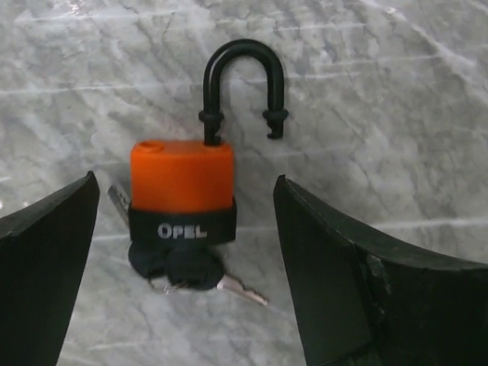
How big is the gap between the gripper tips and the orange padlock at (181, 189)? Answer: roughly 0.3 cm
